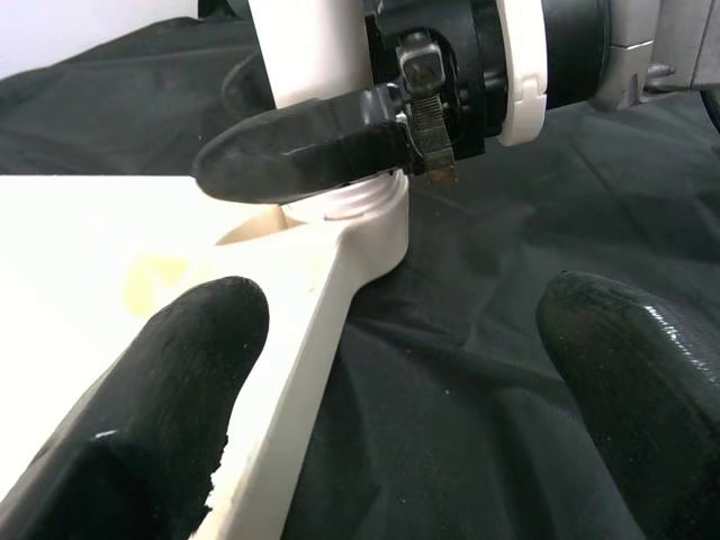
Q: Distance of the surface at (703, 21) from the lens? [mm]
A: Approx. 121 mm.
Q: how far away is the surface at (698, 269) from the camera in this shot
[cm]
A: Approx. 18.9 cm.
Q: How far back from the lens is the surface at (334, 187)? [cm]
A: Approx. 13.0 cm.
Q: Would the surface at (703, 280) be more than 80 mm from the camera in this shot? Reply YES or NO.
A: YES.
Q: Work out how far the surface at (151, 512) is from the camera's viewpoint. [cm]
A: Approx. 6.1 cm.
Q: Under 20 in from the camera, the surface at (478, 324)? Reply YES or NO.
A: YES.
